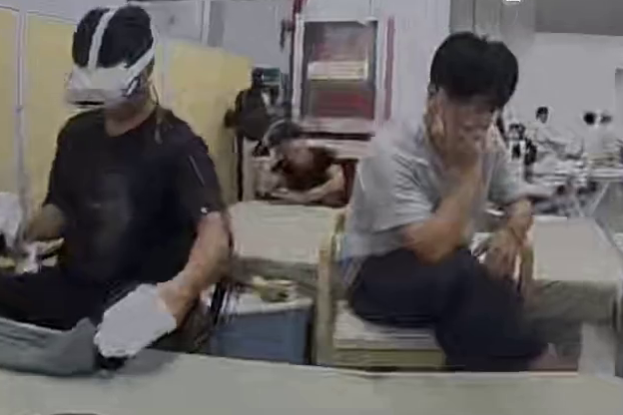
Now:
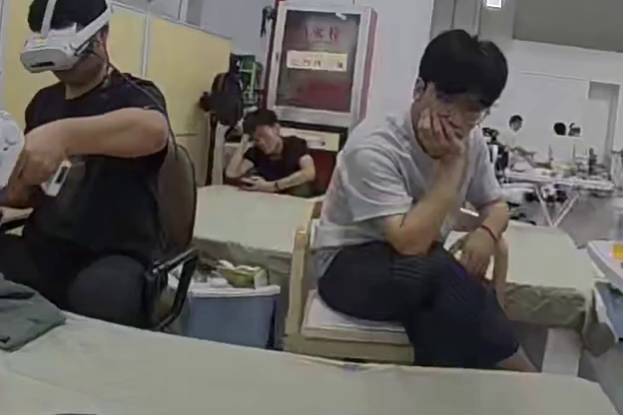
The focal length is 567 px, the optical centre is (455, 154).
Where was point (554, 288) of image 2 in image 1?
[584, 283]
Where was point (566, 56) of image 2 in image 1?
[591, 44]
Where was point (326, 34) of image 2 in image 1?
[346, 42]
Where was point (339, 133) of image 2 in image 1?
[365, 140]
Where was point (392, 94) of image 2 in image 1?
[413, 98]
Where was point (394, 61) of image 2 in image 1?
[414, 64]
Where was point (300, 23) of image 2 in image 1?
[318, 33]
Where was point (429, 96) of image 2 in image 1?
[441, 101]
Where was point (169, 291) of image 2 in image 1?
[202, 311]
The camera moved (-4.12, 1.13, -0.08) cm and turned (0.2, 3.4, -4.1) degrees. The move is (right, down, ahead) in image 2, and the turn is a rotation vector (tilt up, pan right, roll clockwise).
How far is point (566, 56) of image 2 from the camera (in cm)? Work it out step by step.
Match in image 1: (591, 44)
Lens distortion: small
Without the rotation = (591, 44) rotated by (-0.2, -3.4, 4.1) degrees = (563, 56)
Disparity in x = 563 - 566 = -3 px, too small to triangulate
Depth by eye ~ 919.1 cm
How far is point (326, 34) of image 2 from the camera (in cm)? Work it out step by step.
Match in image 1: (346, 42)
Lens distortion: small
Without the rotation = (346, 42) rotated by (-0.2, -3.4, 4.1) degrees = (319, 34)
Disparity in x = 319 - 326 = -7 px, too small to triangulate
Depth by eye ~ 388.7 cm
